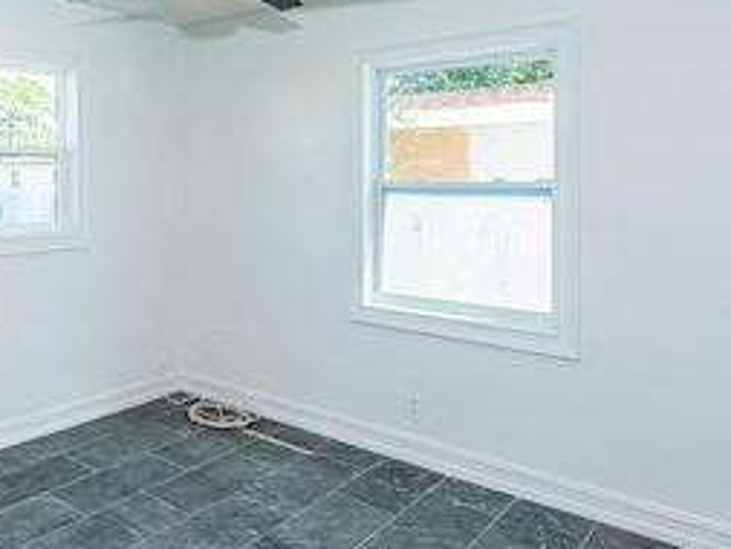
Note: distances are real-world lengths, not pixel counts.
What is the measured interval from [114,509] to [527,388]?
198 centimetres

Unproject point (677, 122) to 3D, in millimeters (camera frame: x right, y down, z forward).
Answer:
(1218, -655, 3379)

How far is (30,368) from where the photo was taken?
155 inches

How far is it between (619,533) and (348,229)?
1820 mm

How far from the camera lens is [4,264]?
12.2 feet

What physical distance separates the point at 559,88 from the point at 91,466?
2.89 meters

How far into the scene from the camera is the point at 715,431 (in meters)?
3.47

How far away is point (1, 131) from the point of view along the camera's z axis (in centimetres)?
370

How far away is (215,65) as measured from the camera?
4535 mm

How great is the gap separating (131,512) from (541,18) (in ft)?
9.49

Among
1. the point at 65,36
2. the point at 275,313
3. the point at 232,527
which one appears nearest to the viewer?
the point at 232,527

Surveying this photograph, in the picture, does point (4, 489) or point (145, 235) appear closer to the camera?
point (4, 489)

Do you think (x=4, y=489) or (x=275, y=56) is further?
(x=275, y=56)

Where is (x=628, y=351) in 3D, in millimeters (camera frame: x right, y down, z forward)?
(1047, 287, 3598)

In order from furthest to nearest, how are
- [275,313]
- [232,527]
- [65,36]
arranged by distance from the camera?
[275,313], [65,36], [232,527]

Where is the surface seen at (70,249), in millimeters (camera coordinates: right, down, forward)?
(-1735, -138, 4095)

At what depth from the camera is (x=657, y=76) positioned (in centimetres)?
339

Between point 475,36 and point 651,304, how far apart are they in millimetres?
1434

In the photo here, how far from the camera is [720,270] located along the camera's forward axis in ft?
11.1

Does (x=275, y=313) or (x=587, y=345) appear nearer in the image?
(x=587, y=345)

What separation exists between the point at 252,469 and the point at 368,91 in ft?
6.81

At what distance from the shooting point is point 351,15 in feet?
13.2

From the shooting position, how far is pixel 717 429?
3468 mm
